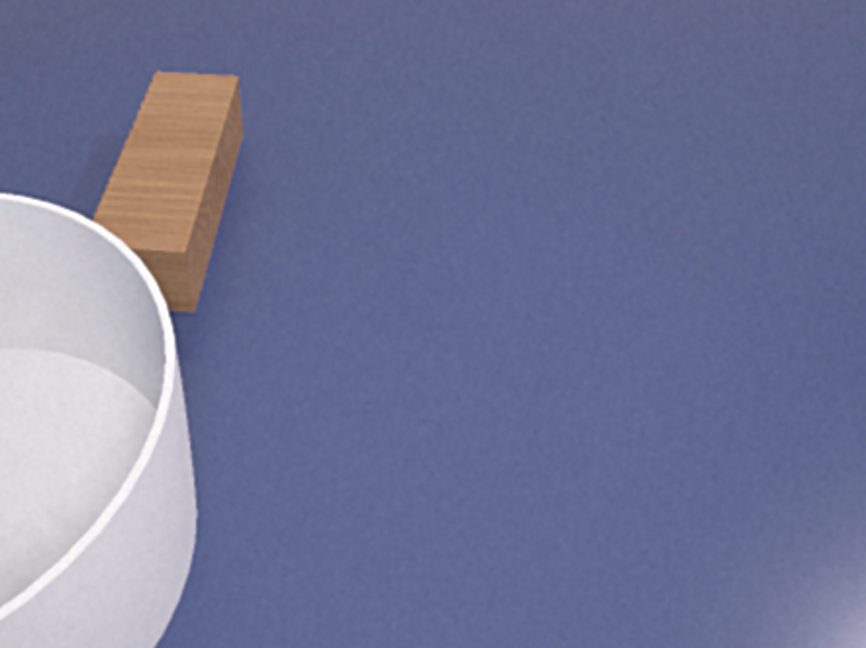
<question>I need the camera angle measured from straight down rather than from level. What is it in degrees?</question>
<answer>Approx. 42°</answer>
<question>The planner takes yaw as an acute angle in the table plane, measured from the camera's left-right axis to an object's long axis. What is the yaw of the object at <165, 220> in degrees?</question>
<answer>Approx. 89°</answer>
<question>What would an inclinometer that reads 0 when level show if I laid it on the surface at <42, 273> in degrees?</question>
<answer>Approx. 88°</answer>
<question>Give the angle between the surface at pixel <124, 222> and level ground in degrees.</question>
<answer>Approx. 0°</answer>
